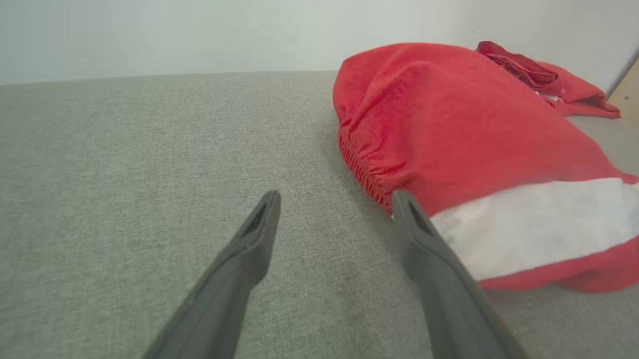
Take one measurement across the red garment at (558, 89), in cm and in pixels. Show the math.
Physical span ≈ 22.2 cm
Edge pixels: (478, 45), (609, 117)
Span in pixels = √((609 − 478)² + (117 − 45)²) = 149 px
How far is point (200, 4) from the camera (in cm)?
40.6
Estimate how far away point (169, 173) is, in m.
0.173
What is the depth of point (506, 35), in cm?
67.3
